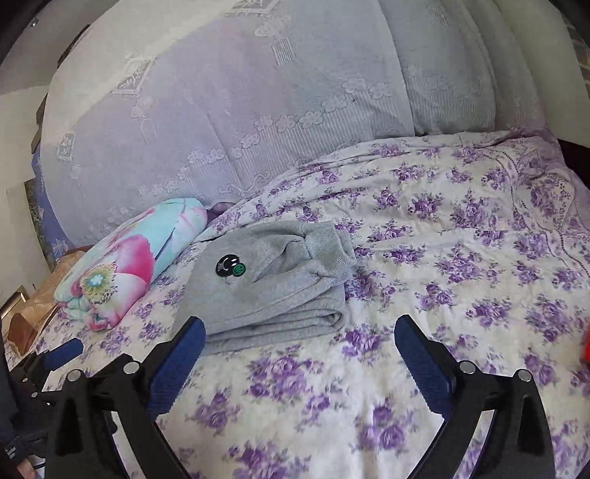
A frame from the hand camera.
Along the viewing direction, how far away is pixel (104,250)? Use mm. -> around 461mm
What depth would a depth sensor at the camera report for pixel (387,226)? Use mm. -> around 380mm
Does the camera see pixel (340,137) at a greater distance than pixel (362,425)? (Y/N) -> Y
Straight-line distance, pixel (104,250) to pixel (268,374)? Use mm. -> around 538mm
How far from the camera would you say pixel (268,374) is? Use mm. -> around 213mm
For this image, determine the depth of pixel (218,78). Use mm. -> around 481mm
